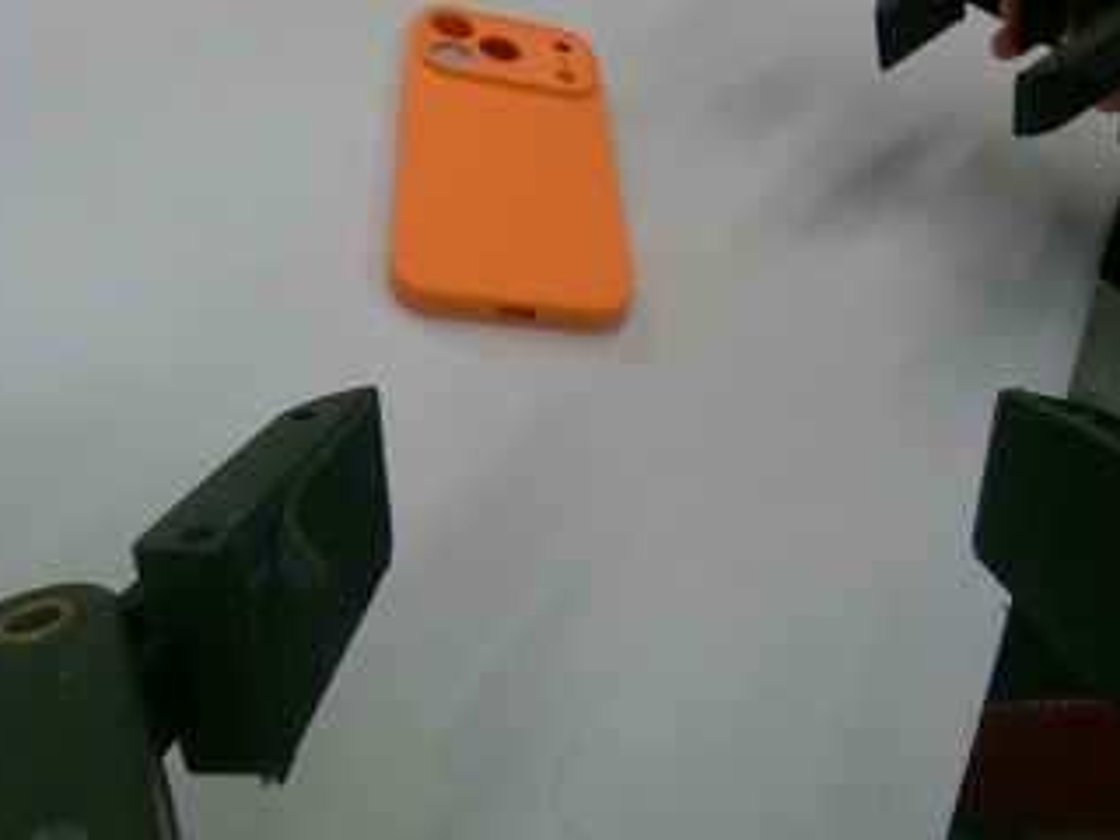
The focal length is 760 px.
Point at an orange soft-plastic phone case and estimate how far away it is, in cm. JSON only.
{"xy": [509, 253], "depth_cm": 23.5}
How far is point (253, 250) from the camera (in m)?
0.224
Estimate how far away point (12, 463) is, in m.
0.172
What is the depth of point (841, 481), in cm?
23.3
